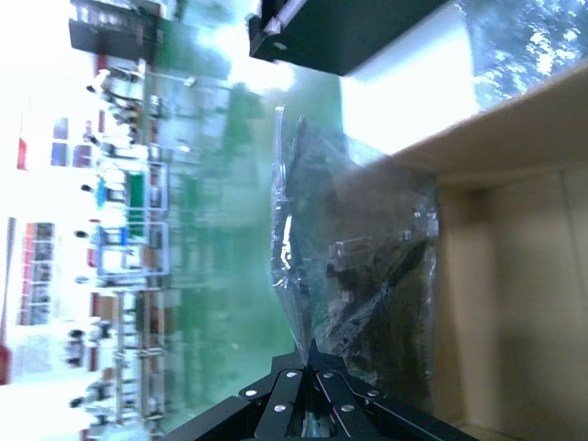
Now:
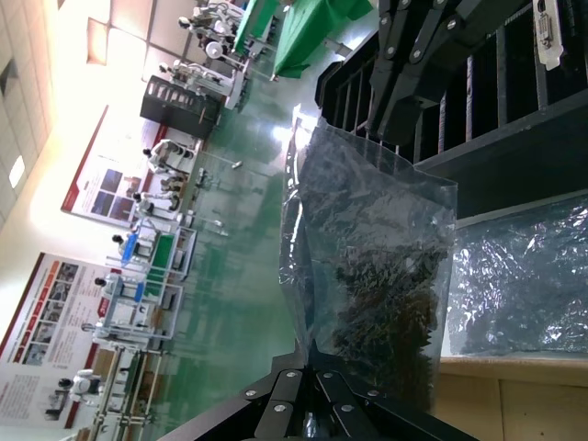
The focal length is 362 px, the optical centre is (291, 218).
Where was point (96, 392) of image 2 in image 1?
[108, 336]
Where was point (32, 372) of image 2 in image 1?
[42, 331]
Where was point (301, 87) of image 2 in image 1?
out of view
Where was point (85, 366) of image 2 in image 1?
[91, 314]
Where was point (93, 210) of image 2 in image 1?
[52, 164]
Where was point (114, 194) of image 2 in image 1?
[67, 141]
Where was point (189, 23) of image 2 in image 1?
out of view
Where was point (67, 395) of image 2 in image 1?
[82, 343]
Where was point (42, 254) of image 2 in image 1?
[12, 218]
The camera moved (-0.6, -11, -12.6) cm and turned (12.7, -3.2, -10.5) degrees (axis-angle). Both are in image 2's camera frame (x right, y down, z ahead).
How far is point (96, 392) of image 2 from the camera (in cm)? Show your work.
Same point in image 1: (108, 336)
Lens distortion: small
Corrected for the turn = (108, 336) rotated by (-12.7, 3.2, 10.5) degrees = (90, 390)
Disparity in x = 90 - 96 = -6 px, too small to triangulate
Depth ~ 570.1 cm
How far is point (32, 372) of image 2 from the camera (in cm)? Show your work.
Same point in image 1: (42, 331)
Lens distortion: small
Corrected for the turn = (42, 331) rotated by (-12.7, 3.2, 10.5) degrees = (27, 370)
Disparity in x = 27 - 32 = -5 px, too small to triangulate
Depth ~ 601.3 cm
